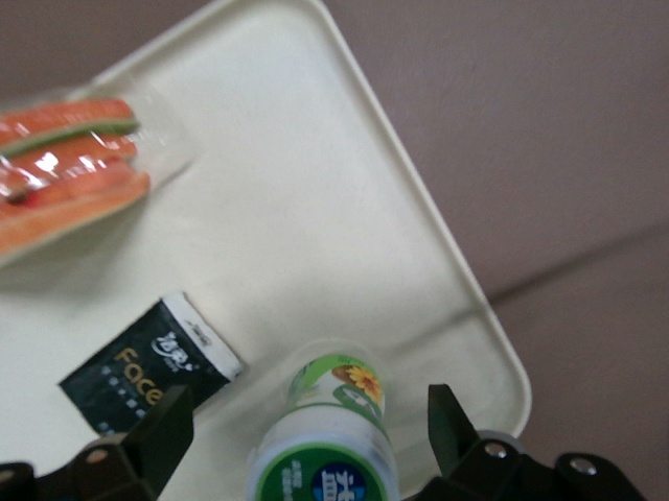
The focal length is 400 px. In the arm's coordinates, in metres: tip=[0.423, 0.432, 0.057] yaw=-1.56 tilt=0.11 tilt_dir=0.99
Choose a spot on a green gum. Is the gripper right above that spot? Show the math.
Green gum: pixel (335, 429)
Where the gripper would land: (313, 389)
Gap right in the image ≈ 0.010 m
Gap up in the image ≈ -0.006 m
Image right, in the arm's axes = (cos(yaw), sin(yaw)) = (cos(-1.56), sin(-1.56)) = (0.011, -1.000)
Image up, in the arm's axes = (-sin(yaw), cos(yaw)) = (1.000, 0.011)
Move = gap right · image right + gap up · image up = 0.010 · (0.011, -1.000) + (-0.006) · (1.000, 0.011) = (-0.006, -0.010) m
New position = tip + move = (0.423, 0.432) + (-0.006, -0.010) = (0.417, 0.422) m
Distance to move = √((-0.006)² + (-0.010)²) = 0.012 m
Lined up (within 0.02 m)? 0.012 < 0.02, so yes
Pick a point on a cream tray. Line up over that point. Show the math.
Cream tray: pixel (314, 158)
Where the gripper would land: (313, 389)
Gap right in the image ≈ -0.007 m
Gap up in the image ≈ 0.098 m
Image right, in the arm's axes = (cos(yaw), sin(yaw)) = (cos(-1.56), sin(-1.56)) = (0.011, -1.000)
Image up, in the arm's axes = (-sin(yaw), cos(yaw)) = (1.000, 0.011)
Move = gap right · image right + gap up · image up = -0.007 · (0.011, -1.000) + 0.098 · (1.000, 0.011) = (0.098, 0.008) m
New position = tip + move = (0.423, 0.432) + (0.098, 0.008) = (0.521, 0.440) m
Distance to move = √(0.098² + 0.008²) = 0.098 m
Lined up before the move (within 0.02 m)? 0.098 ≥ 0.02, so no
